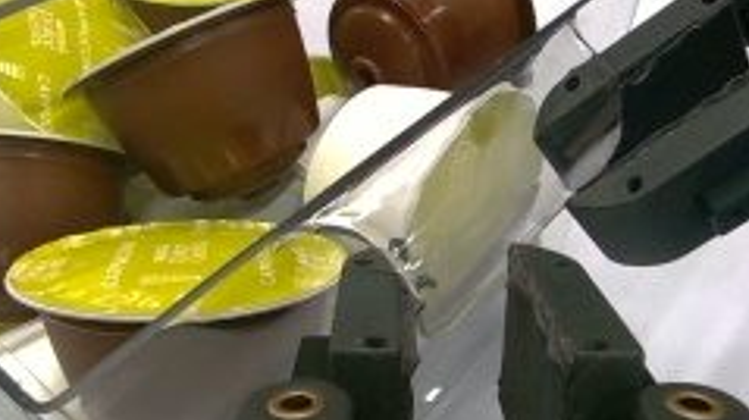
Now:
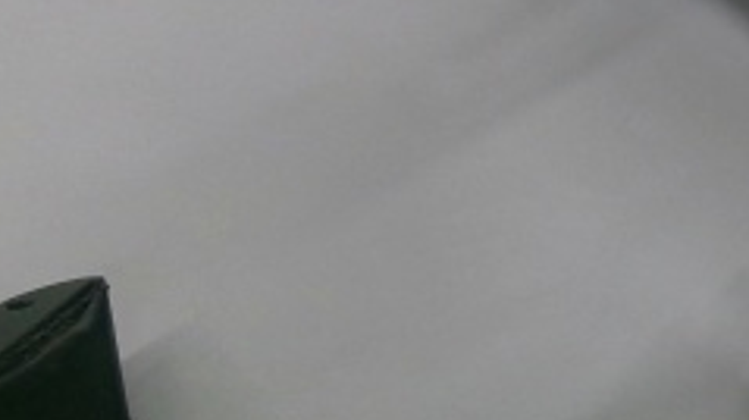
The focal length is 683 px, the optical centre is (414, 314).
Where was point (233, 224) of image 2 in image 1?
out of view
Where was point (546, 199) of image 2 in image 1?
out of view
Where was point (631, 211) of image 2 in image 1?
out of view
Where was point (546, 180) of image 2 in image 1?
out of view
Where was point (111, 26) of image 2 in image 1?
out of view
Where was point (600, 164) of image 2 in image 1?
out of view
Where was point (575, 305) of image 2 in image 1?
out of view
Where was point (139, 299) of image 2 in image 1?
out of view
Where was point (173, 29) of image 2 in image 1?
out of view
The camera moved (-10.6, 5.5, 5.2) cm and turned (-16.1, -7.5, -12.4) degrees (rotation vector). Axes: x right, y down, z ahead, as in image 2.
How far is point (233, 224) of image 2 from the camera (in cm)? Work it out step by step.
Match in image 1: out of view, so can't triangulate
Estimated depth ~ 10.9 cm
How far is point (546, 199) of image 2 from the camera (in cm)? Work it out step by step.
Match in image 1: out of view, so can't triangulate
Estimated depth ~ 11.1 cm
